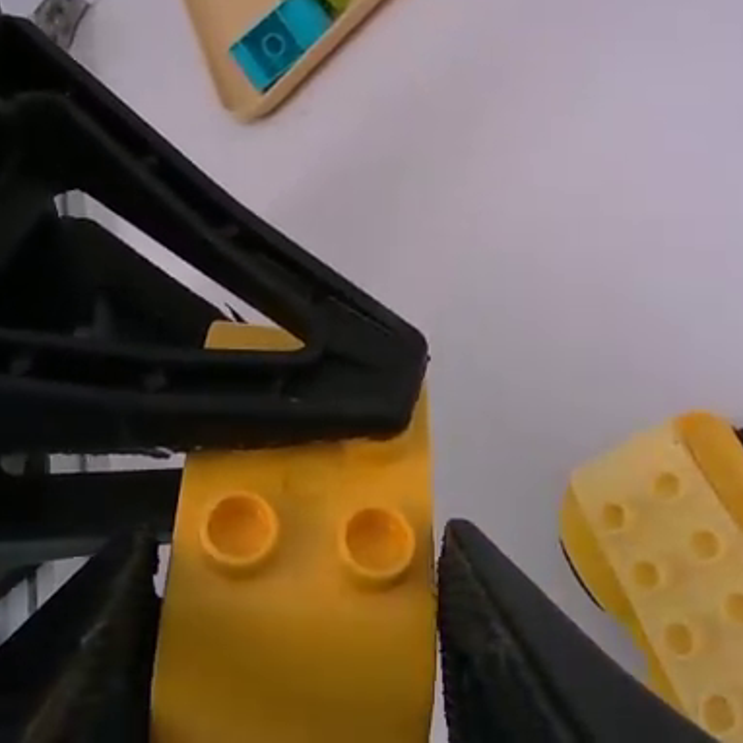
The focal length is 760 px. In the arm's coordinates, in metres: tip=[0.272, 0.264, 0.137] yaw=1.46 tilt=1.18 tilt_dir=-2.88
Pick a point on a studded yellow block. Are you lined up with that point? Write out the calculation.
Studded yellow block: pixel (303, 586)
Where the gripper would land if lowered straight down: (299, 565)
Error right in the picture ≈ 0.008 m
Error up in the picture ≈ -0.005 m
Picture right, in the arm's axes = (cos(yaw), sin(yaw)) = (cos(1.46), sin(1.46)) = (0.111, 0.994)
Picture up, in the arm's axes = (-sin(yaw), cos(yaw)) = (-0.994, 0.111)
Move = error right · picture right + error up · picture up = 0.008 · (0.111, 0.994) + (-0.005) · (-0.994, 0.111) = (0.006, 0.007) m
Target = tip + move = (0.272, 0.264) + (0.006, 0.007) = (0.278, 0.271) m
Length of the move = √(0.006² + 0.007²) = 0.009 m
Lined up (within 0.02 m)? 0.009 < 0.02, so yes
